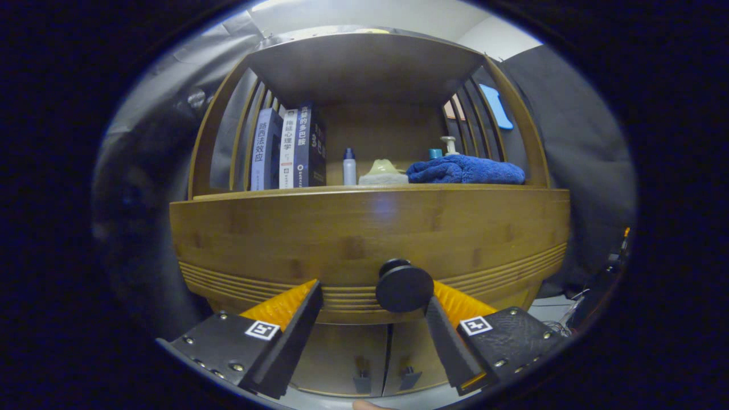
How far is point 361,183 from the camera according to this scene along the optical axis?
0.259 m

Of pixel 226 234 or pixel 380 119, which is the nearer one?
pixel 226 234

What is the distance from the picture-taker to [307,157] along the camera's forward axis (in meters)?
0.359

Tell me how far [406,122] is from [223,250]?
0.605 m

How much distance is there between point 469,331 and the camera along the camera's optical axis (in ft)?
0.198

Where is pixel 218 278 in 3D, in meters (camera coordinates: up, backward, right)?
(-0.091, -0.155, -0.179)

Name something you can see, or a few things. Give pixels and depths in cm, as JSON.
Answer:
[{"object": "bottle", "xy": [349, 167], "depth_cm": 42.2}, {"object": "closed drawer", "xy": [364, 239], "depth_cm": 16.1}, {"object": "knob", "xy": [404, 288], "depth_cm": 11.8}, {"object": "countertop", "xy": [376, 188], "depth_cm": 16.1}, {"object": "towel", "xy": [464, 170], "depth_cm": 21.4}]

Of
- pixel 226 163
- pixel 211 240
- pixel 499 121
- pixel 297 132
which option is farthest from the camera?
pixel 499 121

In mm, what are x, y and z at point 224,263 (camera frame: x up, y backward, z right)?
(-66, -157, -163)

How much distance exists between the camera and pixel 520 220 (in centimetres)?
16.7

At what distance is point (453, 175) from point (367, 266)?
0.173 metres

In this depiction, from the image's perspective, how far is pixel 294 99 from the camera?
0.444m

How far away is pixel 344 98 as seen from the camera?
1.588 ft

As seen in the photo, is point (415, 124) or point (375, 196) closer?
point (375, 196)

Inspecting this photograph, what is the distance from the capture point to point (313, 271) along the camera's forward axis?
0.161 meters

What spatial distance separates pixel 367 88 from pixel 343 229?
0.513 m

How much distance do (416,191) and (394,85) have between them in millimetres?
474

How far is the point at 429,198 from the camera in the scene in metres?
0.162
